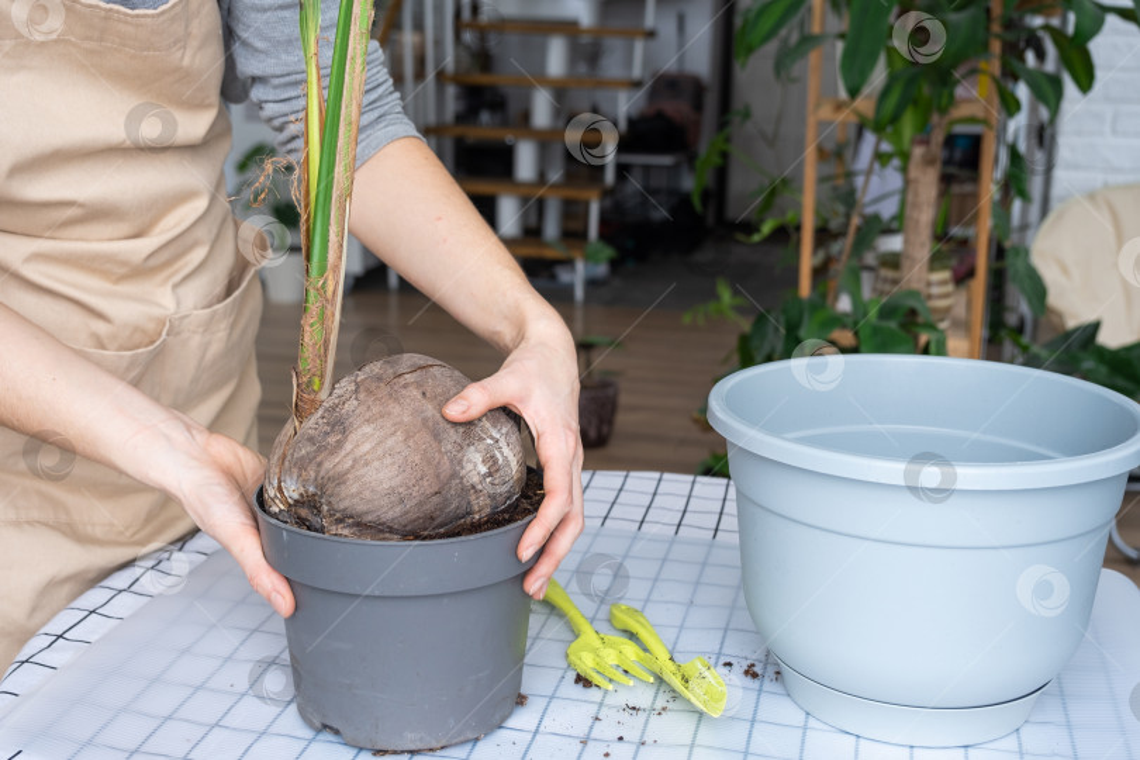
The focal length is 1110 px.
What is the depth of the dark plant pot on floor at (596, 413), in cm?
298.8
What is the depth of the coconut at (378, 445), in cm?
60.7
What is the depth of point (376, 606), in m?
0.61
